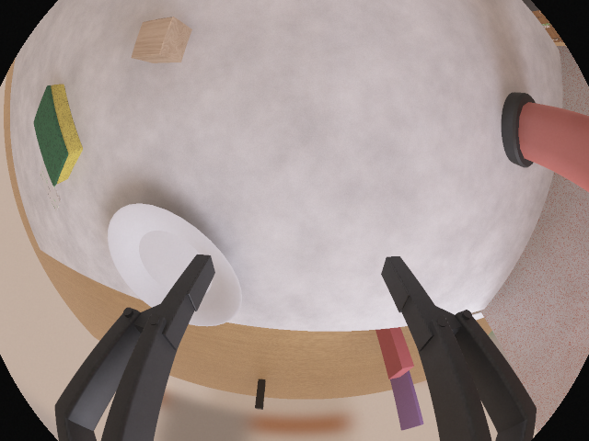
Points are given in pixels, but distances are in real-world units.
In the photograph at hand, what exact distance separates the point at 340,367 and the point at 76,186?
2.760 m

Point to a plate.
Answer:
(164, 254)

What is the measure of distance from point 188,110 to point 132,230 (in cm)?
14.1

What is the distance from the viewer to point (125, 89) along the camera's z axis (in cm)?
11.1

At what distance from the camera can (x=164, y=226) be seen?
169 mm

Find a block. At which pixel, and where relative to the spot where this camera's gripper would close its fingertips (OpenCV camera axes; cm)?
[163, 43], offset (-9.1, -14.4, -2.5)

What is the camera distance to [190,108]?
12.8 cm

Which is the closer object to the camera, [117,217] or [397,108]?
[397,108]

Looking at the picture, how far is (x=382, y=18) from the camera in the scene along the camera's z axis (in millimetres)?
89

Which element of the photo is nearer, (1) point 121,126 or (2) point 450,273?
(1) point 121,126

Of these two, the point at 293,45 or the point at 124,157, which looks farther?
the point at 124,157

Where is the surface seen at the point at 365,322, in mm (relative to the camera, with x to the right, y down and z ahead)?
(101, 144, 248)

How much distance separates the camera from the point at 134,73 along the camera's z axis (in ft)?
0.344

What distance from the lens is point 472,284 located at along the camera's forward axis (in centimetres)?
22.4

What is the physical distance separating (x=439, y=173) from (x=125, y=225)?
0.317 meters

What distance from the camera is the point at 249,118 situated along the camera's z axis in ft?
0.439

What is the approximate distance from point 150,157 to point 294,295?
8.17 inches

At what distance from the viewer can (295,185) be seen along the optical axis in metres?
0.158

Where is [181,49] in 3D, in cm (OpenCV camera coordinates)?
(-8.7, -13.3, 9.7)
